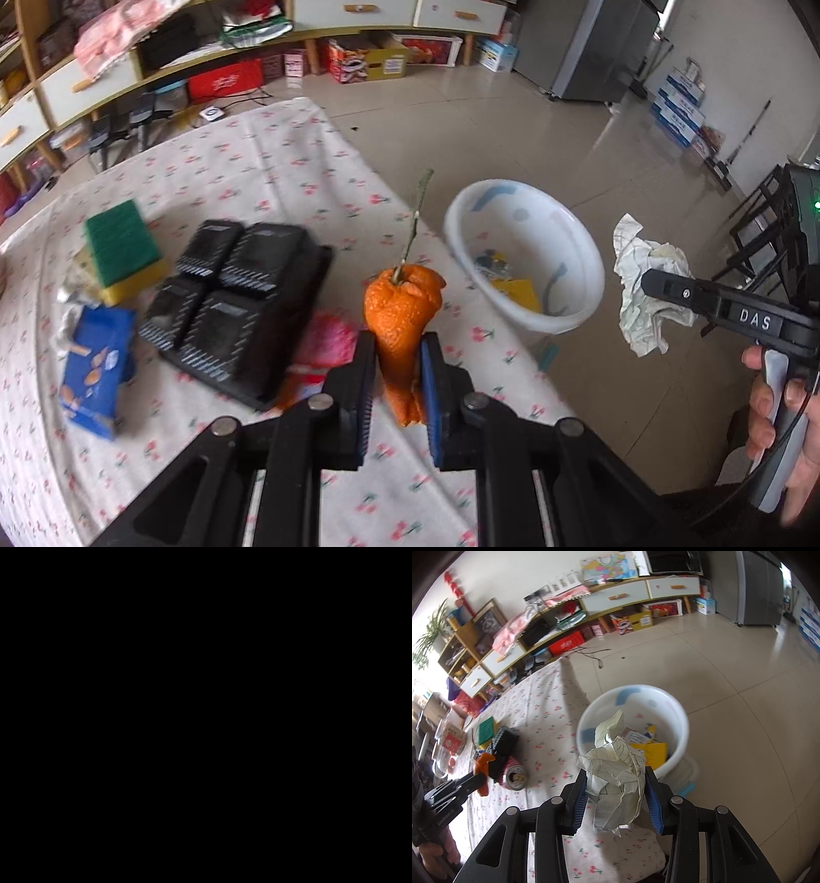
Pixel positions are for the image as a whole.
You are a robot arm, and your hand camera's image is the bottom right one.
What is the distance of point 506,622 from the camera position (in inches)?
33.53

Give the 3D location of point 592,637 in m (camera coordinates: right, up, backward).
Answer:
(-0.199, 0.746, -1.098)

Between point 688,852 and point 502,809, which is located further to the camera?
point 502,809

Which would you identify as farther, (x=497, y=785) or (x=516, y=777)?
(x=497, y=785)

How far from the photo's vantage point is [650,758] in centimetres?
31.6

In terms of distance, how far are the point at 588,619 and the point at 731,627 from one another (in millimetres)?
1100

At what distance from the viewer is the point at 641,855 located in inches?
8.18

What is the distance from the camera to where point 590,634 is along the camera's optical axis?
1.080 m

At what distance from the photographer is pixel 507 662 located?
36.70 inches

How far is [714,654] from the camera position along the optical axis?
2.249 feet

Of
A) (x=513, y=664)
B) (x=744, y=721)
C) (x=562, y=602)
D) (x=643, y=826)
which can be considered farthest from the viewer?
(x=513, y=664)

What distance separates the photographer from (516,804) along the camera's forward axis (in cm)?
22.4

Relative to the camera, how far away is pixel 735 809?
35.4 cm

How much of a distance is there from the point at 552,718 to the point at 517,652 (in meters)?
1.040

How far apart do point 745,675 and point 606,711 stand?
76.1 centimetres

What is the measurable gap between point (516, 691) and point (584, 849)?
18.12 inches

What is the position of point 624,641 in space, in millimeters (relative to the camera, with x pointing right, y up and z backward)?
(48, 603, -940)
